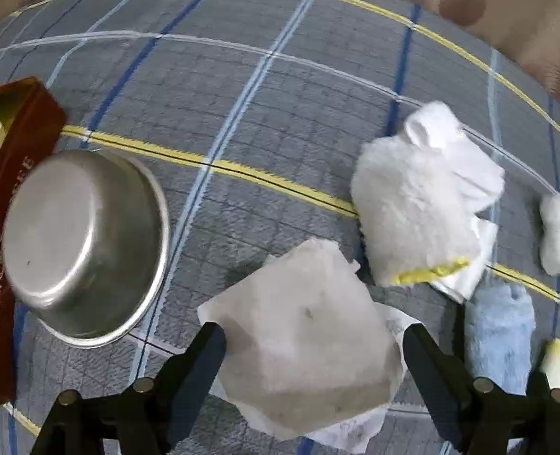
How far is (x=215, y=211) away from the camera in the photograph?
0.164 m

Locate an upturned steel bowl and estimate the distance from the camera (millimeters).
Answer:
(81, 245), 115 millimeters

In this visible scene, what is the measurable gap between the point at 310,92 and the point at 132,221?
0.145 m

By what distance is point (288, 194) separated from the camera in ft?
0.554

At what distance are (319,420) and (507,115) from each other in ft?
1.014

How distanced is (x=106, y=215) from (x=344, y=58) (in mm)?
204

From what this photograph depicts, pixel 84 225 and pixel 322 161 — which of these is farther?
pixel 322 161

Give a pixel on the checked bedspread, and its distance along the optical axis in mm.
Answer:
(247,119), 182 mm

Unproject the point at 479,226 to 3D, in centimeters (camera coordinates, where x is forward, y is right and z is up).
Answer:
(15.8, 13.0, 0.2)

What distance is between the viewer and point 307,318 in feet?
0.354

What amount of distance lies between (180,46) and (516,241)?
318 mm

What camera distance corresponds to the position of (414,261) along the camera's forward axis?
11.6 cm

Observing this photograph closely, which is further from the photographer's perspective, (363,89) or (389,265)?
(363,89)

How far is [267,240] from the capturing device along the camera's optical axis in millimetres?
161

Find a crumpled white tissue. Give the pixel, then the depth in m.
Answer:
(304, 336), 0.106 m

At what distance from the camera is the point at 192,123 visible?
0.587 ft

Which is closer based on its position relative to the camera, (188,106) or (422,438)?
(422,438)

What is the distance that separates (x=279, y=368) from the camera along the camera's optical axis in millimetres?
103

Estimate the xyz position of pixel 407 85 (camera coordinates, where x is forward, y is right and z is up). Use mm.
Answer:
(203, 102, 120)

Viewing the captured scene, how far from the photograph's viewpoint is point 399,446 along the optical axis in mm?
130
